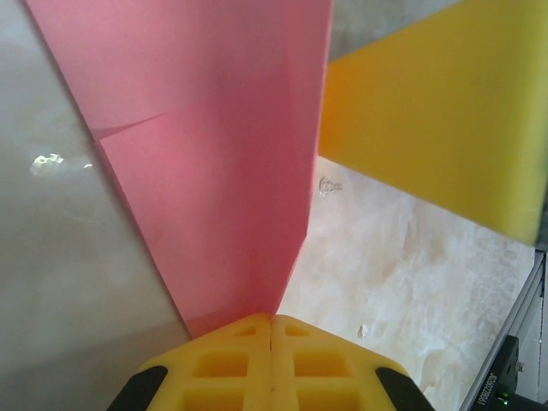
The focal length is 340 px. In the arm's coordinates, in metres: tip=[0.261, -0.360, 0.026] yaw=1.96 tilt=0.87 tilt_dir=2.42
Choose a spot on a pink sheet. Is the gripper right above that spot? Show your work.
Pink sheet: pixel (197, 93)
Going straight down, the gripper lands at: (248, 320)
Offset right in the picture ≈ -0.015 m
Offset up in the picture ≈ 0.063 m
Picture right, in the arm's axes = (cos(yaw), sin(yaw)) = (cos(1.96), sin(1.96)) = (-0.379, 0.925)
Picture up, in the arm's axes = (-sin(yaw), cos(yaw)) = (-0.925, -0.379)
Move = offset right × picture right + offset up × picture up = -0.015 × (-0.379, 0.925) + 0.063 × (-0.925, -0.379) = (-0.053, -0.038) m
Target = tip + move = (0.261, -0.360) + (-0.053, -0.038) = (0.208, -0.398) m
Distance to move = √((-0.053)² + (-0.038)²) = 0.065 m
Lined up (within 0.02 m)? 0.065 ≥ 0.02, so no
